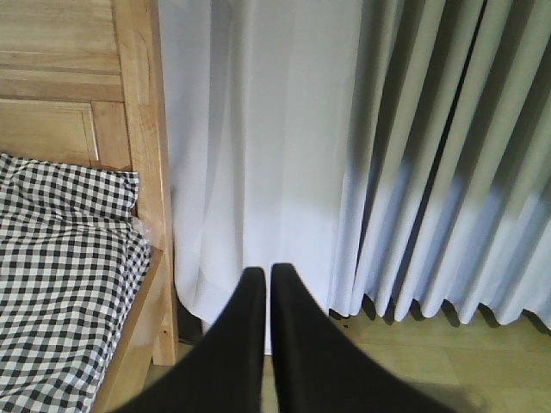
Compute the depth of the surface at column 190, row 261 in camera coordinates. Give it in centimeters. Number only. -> 105.3
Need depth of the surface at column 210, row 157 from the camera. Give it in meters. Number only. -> 1.001
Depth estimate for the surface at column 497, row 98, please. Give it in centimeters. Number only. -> 103.0
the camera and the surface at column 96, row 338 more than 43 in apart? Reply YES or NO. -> NO.
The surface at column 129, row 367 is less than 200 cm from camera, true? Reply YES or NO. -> YES.
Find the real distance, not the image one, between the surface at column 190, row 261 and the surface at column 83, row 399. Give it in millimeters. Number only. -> 504
